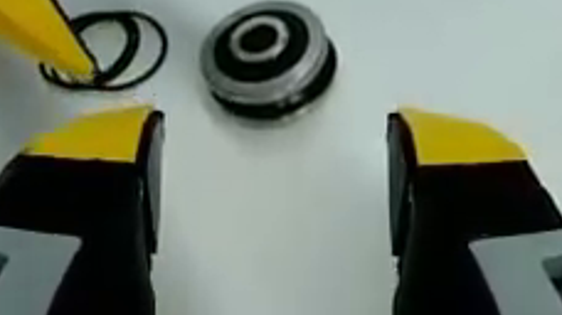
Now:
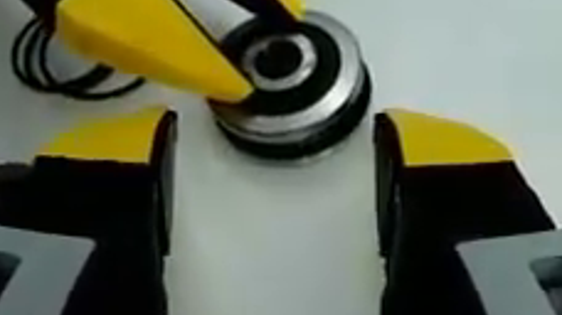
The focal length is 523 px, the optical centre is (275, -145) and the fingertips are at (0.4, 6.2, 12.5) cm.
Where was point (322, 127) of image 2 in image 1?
[296, 89]
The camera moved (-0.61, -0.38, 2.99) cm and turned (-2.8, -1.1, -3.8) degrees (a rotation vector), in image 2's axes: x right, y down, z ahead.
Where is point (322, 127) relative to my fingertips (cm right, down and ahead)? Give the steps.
In image 1: (296, 89)
Lens distortion: too large to triangulate
Estimated depth ~ 11.2 cm
Right of the camera ~ 1.1 cm
Down from the camera ~ 6.5 cm
From the fingertips = (right, down, depth) - fingertips = (1.1, 6.5, 11.2) - (0.4, 6.2, 12.5) = (0.7, 0.3, -1.3) cm
Between the fingers? yes
